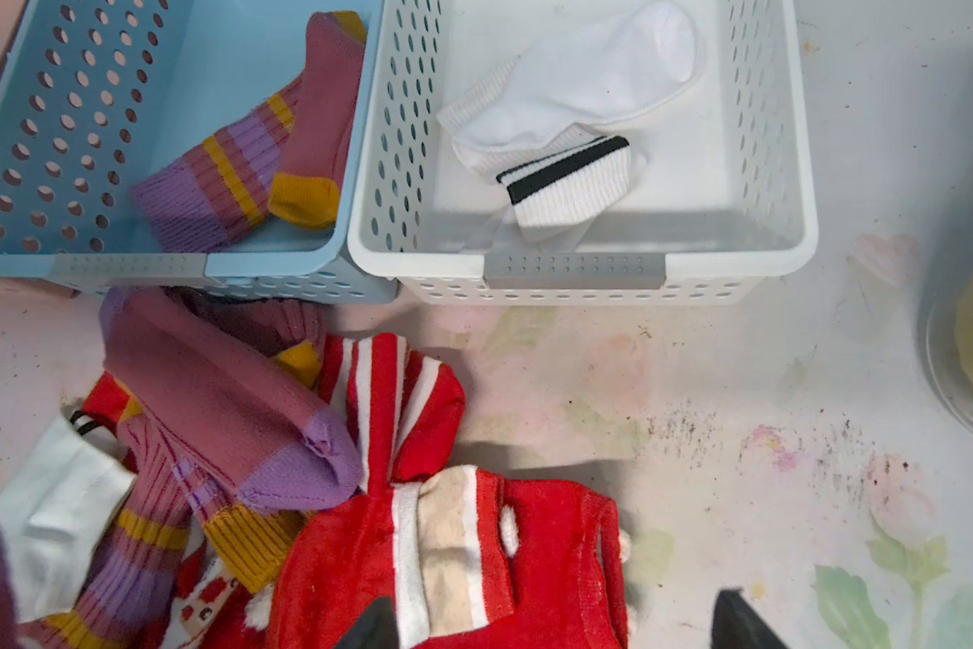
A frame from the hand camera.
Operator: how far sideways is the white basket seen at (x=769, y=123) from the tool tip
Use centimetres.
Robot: 11.7 to the right
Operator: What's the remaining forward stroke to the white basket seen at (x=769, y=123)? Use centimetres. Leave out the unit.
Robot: 21.1
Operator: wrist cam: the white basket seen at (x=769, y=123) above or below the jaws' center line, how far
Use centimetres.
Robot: 7.2 up
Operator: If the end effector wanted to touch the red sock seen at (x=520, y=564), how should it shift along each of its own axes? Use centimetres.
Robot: 1.3 to the left, 12.6 down, 11.6 forward
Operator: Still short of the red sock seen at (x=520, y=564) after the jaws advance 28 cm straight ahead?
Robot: No
